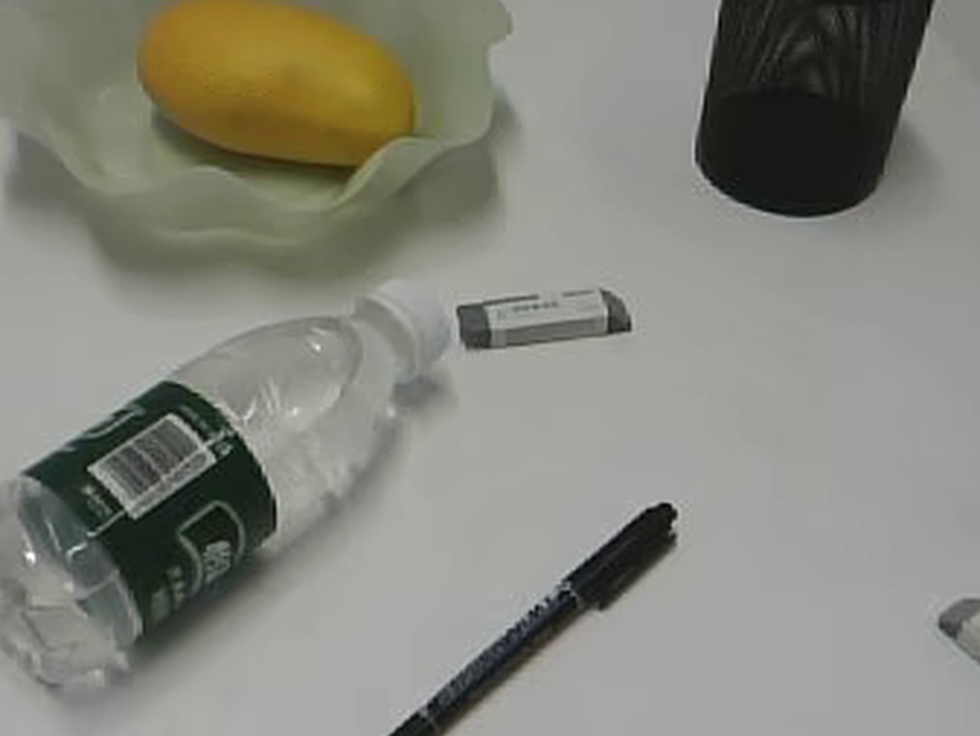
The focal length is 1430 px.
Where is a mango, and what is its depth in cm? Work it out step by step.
Pixel: (274, 74)
Edge pixels: (141, 49), (418, 118)
Span in pixels = √((418 - 141)² + (118 - 49)²) = 285 px
Physical span ≈ 11.2 cm
Depth = focal length · physical span / span in pixels = 1430 · 11.2 / 285 = 56.2 cm
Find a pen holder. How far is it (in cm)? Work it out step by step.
Pixel: (824, 42)
Edge pixels: (718, 22), (915, 72)
Span in pixels = √((915 - 718)² + (72 - 22)²) = 203 px
Physical span ≈ 7.5 cm
Depth = focal length · physical span / span in pixels = 1430 · 7.5 / 203 = 52.8 cm
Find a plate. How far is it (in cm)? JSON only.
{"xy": [50, 56], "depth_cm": 57.6}
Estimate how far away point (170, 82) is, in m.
0.56
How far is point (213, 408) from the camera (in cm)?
41.7
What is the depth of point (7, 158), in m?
0.58
